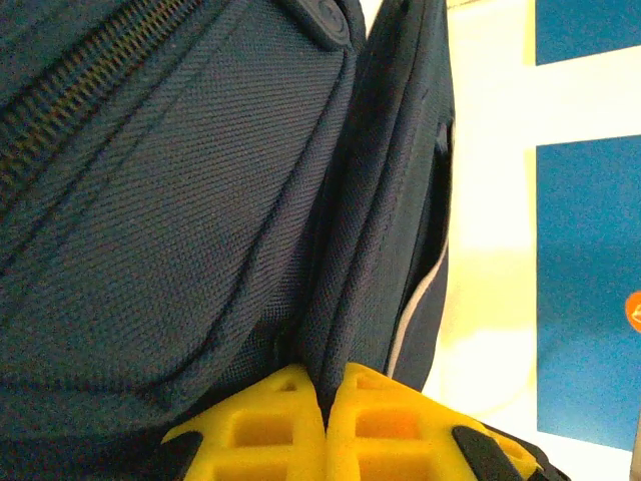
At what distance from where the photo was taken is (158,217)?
64 mm

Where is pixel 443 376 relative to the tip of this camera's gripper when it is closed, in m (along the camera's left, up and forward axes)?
(-0.202, -0.192, 0.559)

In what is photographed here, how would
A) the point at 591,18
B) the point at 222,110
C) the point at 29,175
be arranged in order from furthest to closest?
the point at 591,18 → the point at 222,110 → the point at 29,175

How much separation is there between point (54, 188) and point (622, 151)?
0.641 m

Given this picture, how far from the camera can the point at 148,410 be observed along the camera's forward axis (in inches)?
2.52

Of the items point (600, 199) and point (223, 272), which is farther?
point (600, 199)

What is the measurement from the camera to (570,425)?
565 mm

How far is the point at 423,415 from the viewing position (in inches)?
2.66

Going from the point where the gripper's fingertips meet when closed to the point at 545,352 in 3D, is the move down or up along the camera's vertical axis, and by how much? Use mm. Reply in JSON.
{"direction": "down", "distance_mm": 130}

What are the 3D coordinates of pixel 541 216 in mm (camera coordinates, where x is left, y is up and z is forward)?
(-319, 33, 566)

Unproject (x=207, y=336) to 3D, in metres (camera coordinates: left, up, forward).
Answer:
(0.021, -0.018, 0.073)

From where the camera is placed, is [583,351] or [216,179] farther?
[583,351]

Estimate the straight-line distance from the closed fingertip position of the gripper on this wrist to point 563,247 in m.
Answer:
0.574

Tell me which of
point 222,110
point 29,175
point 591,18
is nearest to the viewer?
point 29,175

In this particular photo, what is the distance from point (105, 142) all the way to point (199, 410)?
4.9 cm

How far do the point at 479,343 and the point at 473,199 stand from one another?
0.742 feet

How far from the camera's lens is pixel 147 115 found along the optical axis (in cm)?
6.1

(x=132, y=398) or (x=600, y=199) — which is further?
(x=600, y=199)

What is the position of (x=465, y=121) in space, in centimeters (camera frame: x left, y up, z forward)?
(-22.4, 18.3, 60.8)

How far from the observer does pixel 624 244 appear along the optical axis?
51.8 centimetres

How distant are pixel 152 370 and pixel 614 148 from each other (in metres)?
0.632

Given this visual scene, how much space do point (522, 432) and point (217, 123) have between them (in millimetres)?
696

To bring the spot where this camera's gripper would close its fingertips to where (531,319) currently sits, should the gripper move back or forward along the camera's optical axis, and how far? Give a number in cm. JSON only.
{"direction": "forward", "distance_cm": 48.8}

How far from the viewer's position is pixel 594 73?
20.63 inches

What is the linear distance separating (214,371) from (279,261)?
0.083 ft

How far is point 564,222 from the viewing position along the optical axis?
1.809 ft

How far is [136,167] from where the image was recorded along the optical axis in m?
0.060
